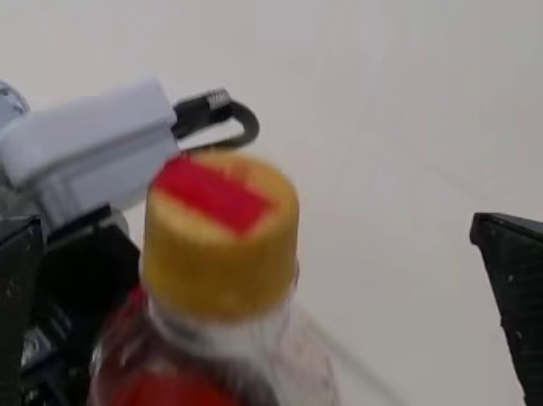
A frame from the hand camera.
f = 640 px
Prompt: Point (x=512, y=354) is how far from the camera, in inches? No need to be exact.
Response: 4in.

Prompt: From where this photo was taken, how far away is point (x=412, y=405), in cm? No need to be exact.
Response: 28cm.

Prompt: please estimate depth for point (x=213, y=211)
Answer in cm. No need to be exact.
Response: 11cm.

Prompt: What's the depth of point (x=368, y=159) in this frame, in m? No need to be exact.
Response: 0.43m.

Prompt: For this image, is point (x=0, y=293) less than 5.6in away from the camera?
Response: Yes.

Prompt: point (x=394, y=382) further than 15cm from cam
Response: Yes.

